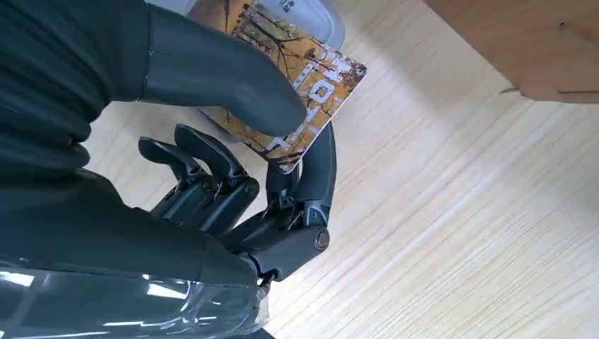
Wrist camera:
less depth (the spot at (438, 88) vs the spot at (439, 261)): the spot at (438, 88)
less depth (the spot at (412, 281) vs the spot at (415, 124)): the spot at (415, 124)
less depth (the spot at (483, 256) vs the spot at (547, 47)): the spot at (547, 47)
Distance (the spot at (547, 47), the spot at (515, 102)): 54 mm
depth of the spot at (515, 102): 179 mm
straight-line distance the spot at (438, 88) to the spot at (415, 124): 24 mm
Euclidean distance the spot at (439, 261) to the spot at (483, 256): 31 mm
